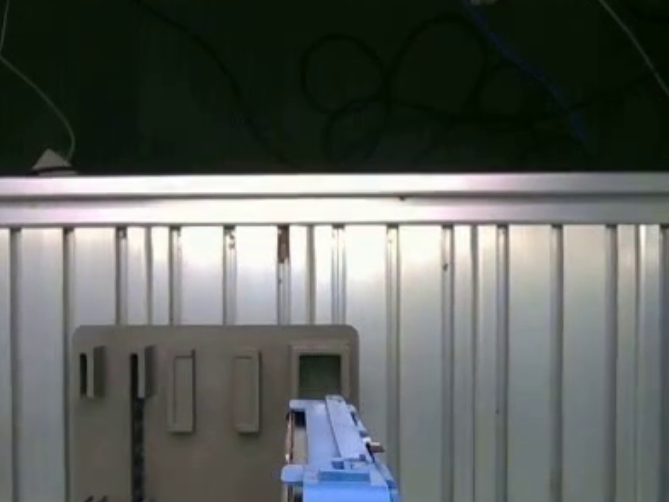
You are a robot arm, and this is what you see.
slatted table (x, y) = (589, 460)
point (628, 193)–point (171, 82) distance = 1.05 m
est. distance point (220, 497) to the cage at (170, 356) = Not in frame
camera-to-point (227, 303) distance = 0.49 m
